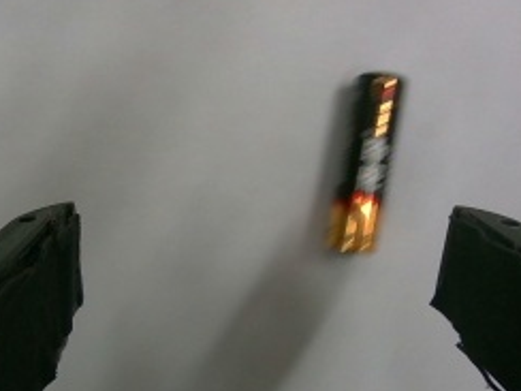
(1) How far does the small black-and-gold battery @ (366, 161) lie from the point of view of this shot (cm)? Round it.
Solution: ~13cm
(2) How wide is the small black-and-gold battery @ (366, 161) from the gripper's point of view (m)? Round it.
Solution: ~0.01m
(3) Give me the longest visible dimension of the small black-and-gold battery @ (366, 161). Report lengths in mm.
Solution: ~50mm
